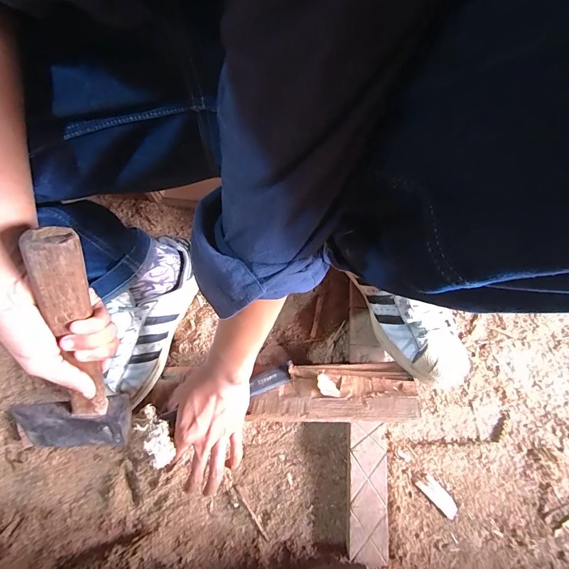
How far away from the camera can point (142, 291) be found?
440 millimetres

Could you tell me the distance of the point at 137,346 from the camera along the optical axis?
0.46 metres

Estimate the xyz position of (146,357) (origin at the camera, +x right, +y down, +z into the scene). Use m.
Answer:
(-0.199, 0.106, 0.473)

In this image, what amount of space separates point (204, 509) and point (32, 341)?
35.7cm

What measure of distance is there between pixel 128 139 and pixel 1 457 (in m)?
0.53

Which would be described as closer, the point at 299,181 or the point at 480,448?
the point at 299,181

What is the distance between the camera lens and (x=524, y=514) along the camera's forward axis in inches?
18.08

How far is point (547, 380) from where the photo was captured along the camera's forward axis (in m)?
0.51

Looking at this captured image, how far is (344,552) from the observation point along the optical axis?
17.09 inches

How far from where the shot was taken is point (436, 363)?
15.92 inches

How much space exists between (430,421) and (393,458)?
81mm

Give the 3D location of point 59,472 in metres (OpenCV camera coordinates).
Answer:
(-0.337, 0.283, 0.492)

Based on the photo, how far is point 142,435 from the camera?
0.48m

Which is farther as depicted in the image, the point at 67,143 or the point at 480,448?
the point at 480,448

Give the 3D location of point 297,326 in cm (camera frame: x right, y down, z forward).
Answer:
(2.0, 6.7, 52.9)

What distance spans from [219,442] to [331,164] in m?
0.34

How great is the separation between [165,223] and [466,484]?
627 mm

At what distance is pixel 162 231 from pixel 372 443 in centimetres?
48.1

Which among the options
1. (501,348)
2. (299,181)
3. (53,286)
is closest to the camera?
(299,181)

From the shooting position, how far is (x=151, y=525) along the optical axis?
0.46 m

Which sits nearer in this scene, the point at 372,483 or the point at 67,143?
the point at 67,143

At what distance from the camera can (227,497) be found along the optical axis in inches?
18.69

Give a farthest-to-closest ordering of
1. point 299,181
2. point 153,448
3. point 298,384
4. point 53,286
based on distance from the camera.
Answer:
point 298,384 → point 153,448 → point 53,286 → point 299,181
